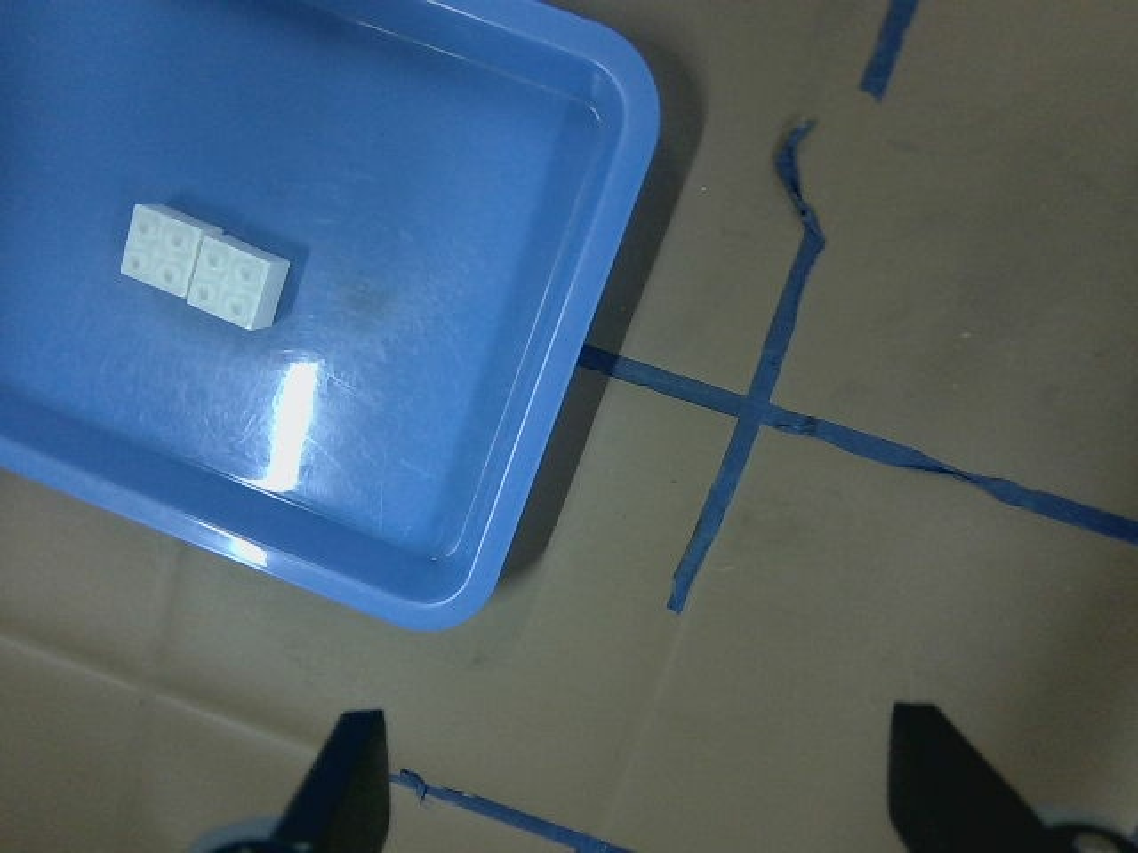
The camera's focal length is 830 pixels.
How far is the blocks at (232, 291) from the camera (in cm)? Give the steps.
Physical span ~ 3.4 cm
Endpoints: (221, 317), (252, 247)
Span in pixels = sqrt((252 - 221)**2 + (317 - 247)**2) = 77 px
Distance from the camera = focal length * physical span / span in pixels = 830 * 3.4 / 77 = 36.6 cm
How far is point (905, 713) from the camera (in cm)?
13.9
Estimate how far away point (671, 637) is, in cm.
39.0
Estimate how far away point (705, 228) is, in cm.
34.9
